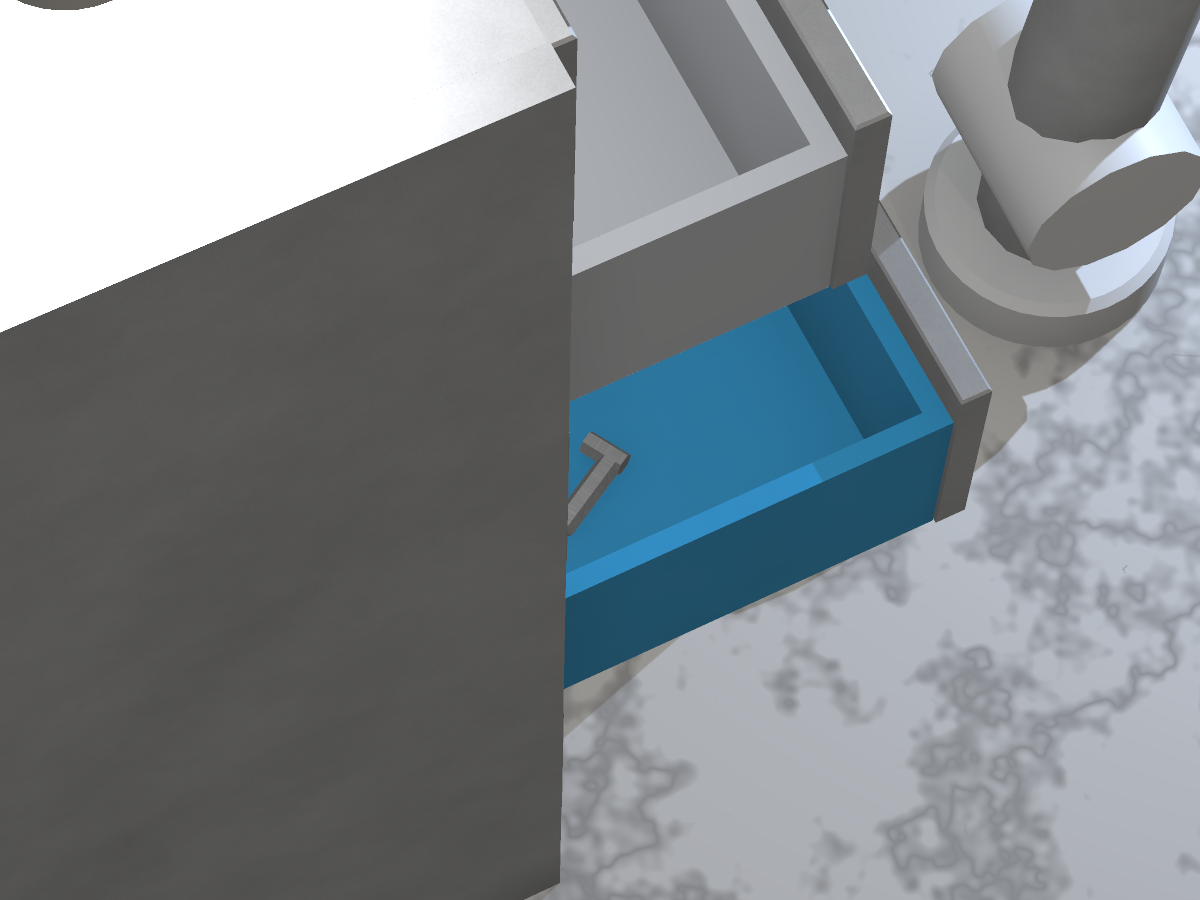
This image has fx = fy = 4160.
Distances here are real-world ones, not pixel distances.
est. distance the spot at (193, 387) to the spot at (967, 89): 60 cm
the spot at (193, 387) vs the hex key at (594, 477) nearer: the spot at (193, 387)
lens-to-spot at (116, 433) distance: 108 cm
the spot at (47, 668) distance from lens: 119 cm
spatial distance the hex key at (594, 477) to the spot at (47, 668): 35 cm
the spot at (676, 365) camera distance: 153 cm
